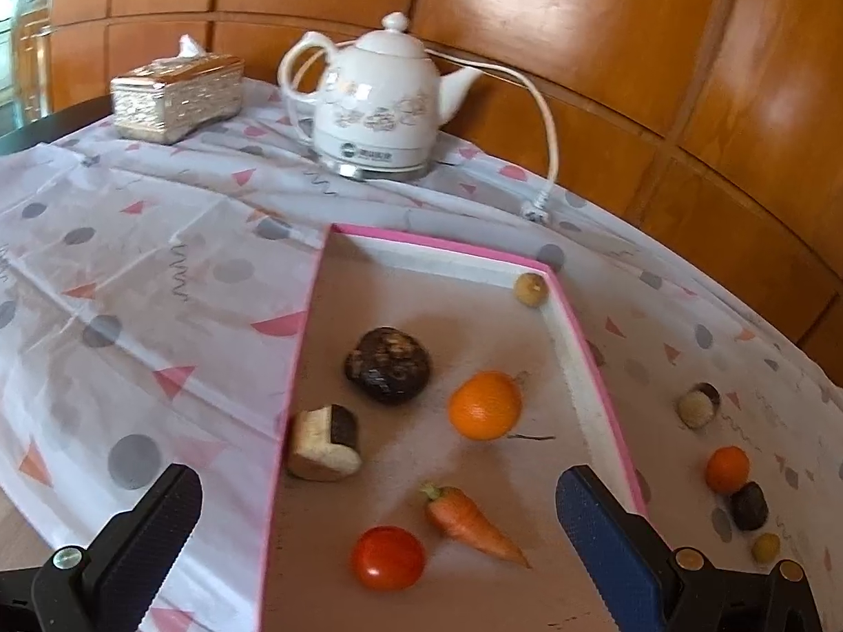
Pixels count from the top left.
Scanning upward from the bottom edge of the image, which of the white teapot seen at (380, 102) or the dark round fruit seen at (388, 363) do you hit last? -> the white teapot
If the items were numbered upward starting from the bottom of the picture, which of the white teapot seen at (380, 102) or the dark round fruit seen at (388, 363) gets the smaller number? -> the dark round fruit
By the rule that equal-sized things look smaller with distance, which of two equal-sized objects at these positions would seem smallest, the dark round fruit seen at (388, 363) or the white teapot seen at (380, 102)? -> the white teapot
